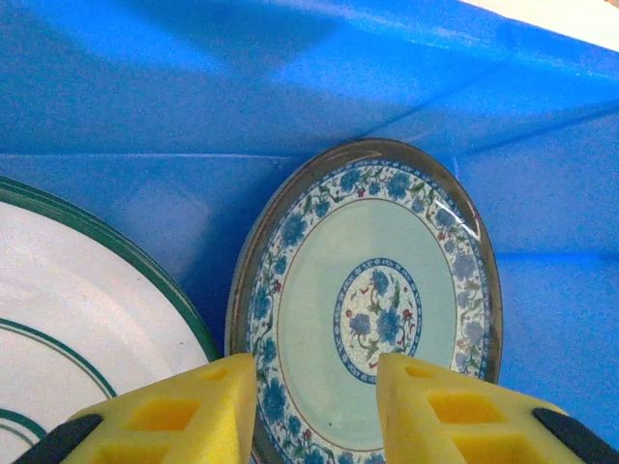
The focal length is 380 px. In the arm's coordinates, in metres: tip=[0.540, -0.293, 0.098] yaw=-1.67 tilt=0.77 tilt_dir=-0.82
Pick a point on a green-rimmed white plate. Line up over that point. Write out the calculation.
Green-rimmed white plate: pixel (98, 326)
Where the gripper would land: (255, 347)
Offset right in the image ≈ -0.046 m
Offset up in the image ≈ 0.009 m
Image right, in the arm's axes = (cos(yaw), sin(yaw)) = (cos(-1.67), sin(-1.67)) = (-0.099, -0.995)
Image up, in the arm's axes = (-sin(yaw), cos(yaw)) = (0.995, -0.099)
Move = offset right · image right + offset up · image up = -0.046 · (-0.099, -0.995) + 0.009 · (0.995, -0.099) = (0.014, 0.045) m
New position = tip + move = (0.540, -0.293) + (0.014, 0.045) = (0.554, -0.248) m
Distance to move = √(0.014² + 0.045²) = 0.047 m
Lined up before the move (within 0.02 m)? 0.047 ≥ 0.02, so no
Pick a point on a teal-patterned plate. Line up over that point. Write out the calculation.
Teal-patterned plate: pixel (366, 261)
Where the gripper would land: (255, 347)
Offset right in the image ≈ 0.054 m
Offset up in the image ≈ 0.029 m
Image right, in the arm's axes = (cos(yaw), sin(yaw)) = (cos(-1.67), sin(-1.67)) = (-0.099, -0.995)
Image up, in the arm's axes = (-sin(yaw), cos(yaw)) = (0.995, -0.099)
Move = offset right · image right + offset up · image up = 0.054 · (-0.099, -0.995) + 0.029 · (0.995, -0.099) = (0.024, -0.057) m
New position = tip + move = (0.540, -0.293) + (0.024, -0.057) = (0.564, -0.350) m
Distance to move = √(0.024² + (-0.057)²) = 0.062 m
Lined up before the move (within 0.02 m)? 0.062 ≥ 0.02, so no
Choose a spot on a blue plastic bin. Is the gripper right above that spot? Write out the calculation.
Blue plastic bin: pixel (164, 115)
Where the gripper would land: (255, 347)
Offset right in the image ≈ -0.033 m
Offset up in the image ≈ 0.067 m
Image right, in the arm's axes = (cos(yaw), sin(yaw)) = (cos(-1.67), sin(-1.67)) = (-0.099, -0.995)
Image up, in the arm's axes = (-sin(yaw), cos(yaw)) = (0.995, -0.099)
Move = offset right · image right + offset up · image up = -0.033 · (-0.099, -0.995) + 0.067 · (0.995, -0.099) = (0.070, 0.026) m
New position = tip + move = (0.540, -0.293) + (0.070, 0.026) = (0.610, -0.267) m
Distance to move = √(0.070² + 0.026²) = 0.075 m
Lined up (within 0.02 m)? 0.075 ≥ 0.02, so no
